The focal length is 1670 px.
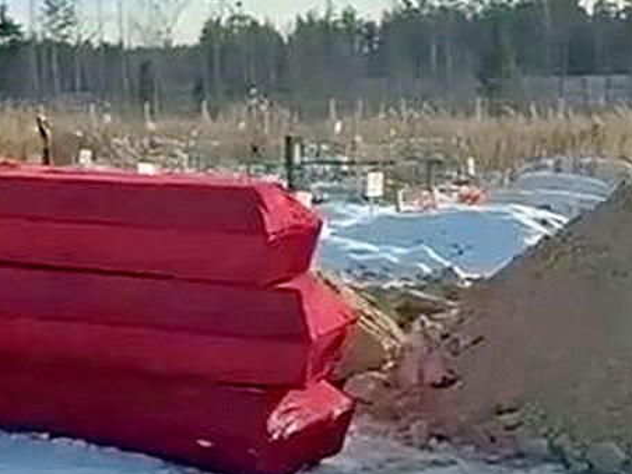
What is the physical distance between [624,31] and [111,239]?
58.0 meters

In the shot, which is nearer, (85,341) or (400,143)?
(85,341)

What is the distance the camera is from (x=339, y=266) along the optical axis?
11.9 meters

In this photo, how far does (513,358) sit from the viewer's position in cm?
704

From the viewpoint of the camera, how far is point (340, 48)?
5773cm

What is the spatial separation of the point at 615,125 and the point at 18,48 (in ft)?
93.8

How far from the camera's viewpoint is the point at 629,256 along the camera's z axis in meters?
7.22

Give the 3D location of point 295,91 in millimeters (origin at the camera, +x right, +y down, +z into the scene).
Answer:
(-507, -3677, 42346)

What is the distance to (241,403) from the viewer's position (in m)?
6.47

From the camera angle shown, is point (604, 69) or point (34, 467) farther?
point (604, 69)

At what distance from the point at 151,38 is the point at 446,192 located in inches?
1168

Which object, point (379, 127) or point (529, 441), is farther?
point (379, 127)

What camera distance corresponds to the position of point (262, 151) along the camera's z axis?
2182 centimetres

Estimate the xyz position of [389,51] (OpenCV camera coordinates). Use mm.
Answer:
(2620, -6642, 59576)

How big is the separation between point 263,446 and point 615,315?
5.43 feet

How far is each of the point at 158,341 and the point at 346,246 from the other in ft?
20.2

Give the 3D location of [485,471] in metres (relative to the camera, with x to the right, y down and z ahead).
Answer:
(0.66, 0.91, 6.47)

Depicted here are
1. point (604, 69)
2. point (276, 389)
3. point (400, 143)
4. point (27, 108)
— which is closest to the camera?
point (276, 389)

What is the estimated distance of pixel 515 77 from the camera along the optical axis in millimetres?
48962

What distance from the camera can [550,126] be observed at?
71.1 feet

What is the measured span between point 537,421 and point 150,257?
1.69 m

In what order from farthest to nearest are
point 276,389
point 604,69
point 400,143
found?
1. point 604,69
2. point 400,143
3. point 276,389

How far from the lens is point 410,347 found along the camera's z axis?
7.58 meters
